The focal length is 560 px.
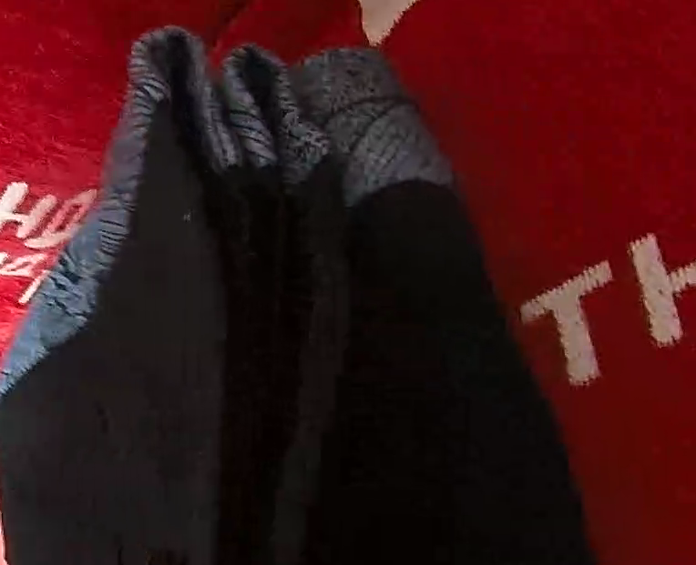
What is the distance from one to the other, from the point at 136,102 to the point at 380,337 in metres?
0.084

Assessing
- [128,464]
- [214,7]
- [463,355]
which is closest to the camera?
[463,355]

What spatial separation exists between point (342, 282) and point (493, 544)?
63 mm

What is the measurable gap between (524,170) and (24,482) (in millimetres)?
243

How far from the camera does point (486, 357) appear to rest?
0.390ft

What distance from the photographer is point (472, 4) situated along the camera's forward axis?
0.165m

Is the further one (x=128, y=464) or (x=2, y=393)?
(x=2, y=393)

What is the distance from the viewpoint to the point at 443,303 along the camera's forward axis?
0.397 ft

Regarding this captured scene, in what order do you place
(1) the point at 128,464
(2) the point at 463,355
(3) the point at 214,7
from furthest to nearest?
(3) the point at 214,7 → (1) the point at 128,464 → (2) the point at 463,355

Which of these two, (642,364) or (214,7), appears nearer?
(642,364)

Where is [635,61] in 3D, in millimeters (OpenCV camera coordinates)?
(79, -63, 128)

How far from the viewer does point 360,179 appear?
0.131 metres

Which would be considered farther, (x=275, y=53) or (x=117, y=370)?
(x=275, y=53)

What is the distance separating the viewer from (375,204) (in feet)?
0.417

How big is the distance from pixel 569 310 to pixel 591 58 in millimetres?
71

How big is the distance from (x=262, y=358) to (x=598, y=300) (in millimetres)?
83

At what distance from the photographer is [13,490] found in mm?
223

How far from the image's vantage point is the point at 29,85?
0.210 meters

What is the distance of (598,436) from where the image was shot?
124mm

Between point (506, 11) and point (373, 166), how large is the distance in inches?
3.10

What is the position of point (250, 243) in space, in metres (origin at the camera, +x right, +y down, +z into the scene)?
(-0.019, -0.008, 0.113)

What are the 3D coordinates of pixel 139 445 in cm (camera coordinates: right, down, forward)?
(-6.3, 4.8, 15.6)

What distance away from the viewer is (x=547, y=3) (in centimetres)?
14.7
